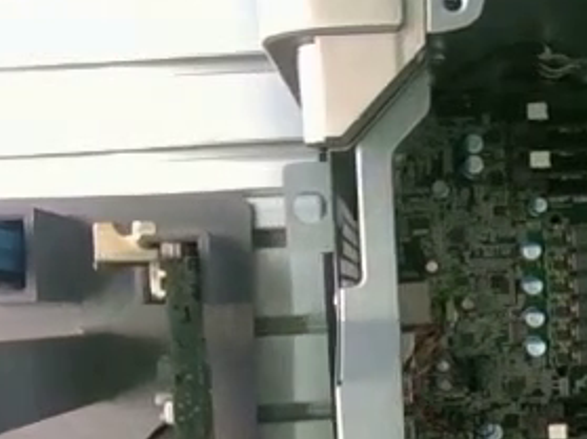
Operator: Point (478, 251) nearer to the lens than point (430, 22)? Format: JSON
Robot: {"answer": false}
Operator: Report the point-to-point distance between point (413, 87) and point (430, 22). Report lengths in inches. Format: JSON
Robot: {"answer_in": 0.7}
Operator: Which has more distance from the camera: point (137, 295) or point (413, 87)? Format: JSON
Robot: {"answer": "point (137, 295)"}
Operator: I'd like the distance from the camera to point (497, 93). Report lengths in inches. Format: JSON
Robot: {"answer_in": 13.8}
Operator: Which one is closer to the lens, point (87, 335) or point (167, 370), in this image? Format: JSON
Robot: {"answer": "point (167, 370)"}
